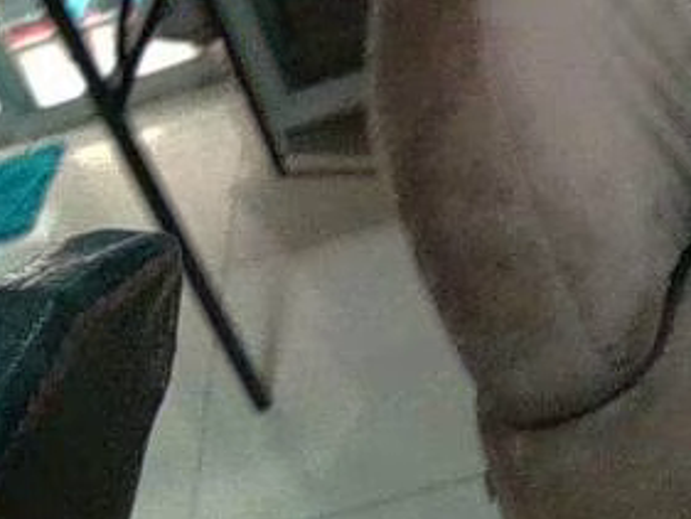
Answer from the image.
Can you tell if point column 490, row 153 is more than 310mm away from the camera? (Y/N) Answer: Y
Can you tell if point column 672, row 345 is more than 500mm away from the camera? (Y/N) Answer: Y
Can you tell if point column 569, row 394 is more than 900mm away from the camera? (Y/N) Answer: N
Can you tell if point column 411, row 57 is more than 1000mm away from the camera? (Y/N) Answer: N
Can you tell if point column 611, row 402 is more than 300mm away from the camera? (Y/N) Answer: Y
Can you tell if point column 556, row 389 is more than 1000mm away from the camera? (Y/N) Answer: N
